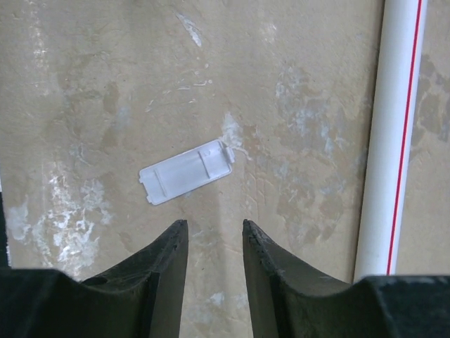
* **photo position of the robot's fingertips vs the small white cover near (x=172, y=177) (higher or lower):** lower
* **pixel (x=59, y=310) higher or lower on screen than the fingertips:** lower
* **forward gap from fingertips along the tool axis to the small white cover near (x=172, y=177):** 2 in
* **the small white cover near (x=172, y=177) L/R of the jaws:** left
